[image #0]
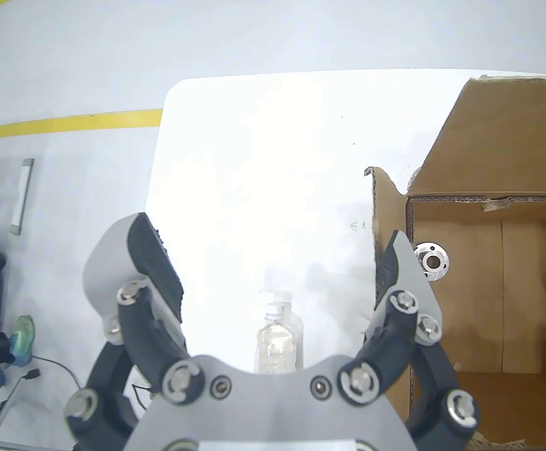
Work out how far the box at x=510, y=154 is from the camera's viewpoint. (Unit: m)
0.161 m
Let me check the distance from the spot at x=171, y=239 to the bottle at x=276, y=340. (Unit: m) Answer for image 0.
0.264 m
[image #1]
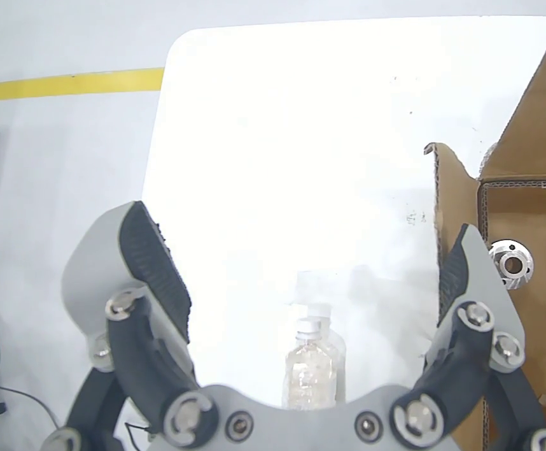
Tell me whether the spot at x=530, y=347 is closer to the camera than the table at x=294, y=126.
Yes
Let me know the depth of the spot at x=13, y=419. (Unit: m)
1.337 m
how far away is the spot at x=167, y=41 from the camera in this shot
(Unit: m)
1.278 m
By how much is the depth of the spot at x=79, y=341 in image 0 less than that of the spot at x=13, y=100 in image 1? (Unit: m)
0.344 m
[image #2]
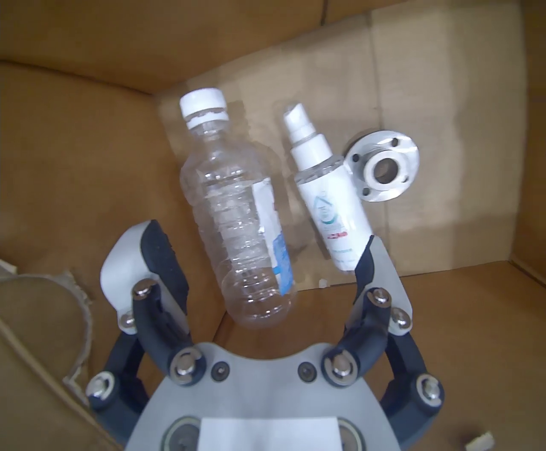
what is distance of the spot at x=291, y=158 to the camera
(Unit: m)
0.177 m
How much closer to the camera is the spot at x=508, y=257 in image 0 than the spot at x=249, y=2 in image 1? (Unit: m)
0.851 m
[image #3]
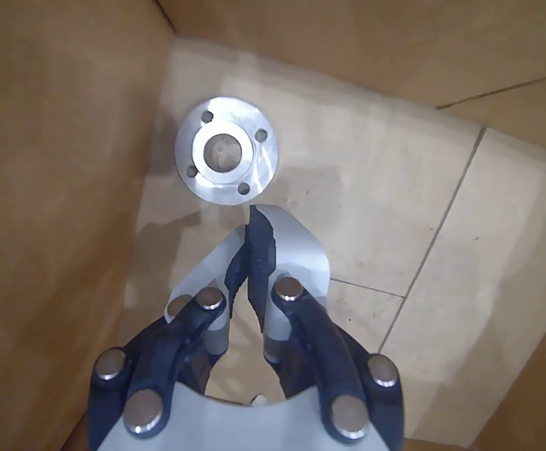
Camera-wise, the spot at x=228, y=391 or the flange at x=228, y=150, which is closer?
The flange at x=228, y=150
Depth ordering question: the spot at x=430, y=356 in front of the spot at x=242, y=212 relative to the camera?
No
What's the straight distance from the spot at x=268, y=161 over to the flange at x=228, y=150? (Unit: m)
0.024 m
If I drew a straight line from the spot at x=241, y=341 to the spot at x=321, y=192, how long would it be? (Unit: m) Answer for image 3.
0.111 m
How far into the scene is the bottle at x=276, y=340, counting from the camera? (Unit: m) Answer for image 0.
0.354 m
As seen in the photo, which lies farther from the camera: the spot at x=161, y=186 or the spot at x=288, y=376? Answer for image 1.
The spot at x=161, y=186
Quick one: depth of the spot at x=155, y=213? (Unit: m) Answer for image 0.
0.466 m
